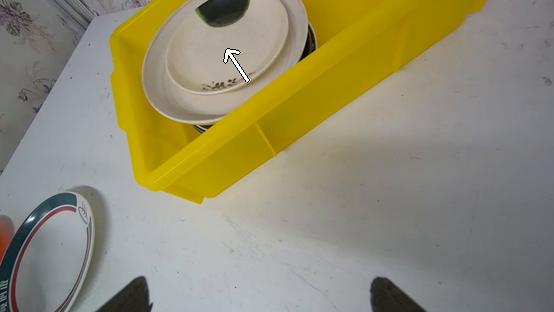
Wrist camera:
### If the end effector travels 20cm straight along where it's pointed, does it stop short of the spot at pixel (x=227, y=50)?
yes

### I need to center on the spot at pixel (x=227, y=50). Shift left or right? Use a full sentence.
Relative to the gripper, the spot at pixel (x=227, y=50) is on the left.

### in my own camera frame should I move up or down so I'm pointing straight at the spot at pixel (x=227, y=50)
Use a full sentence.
To be aimed dead at the spot at pixel (x=227, y=50), I should move in my camera view up.

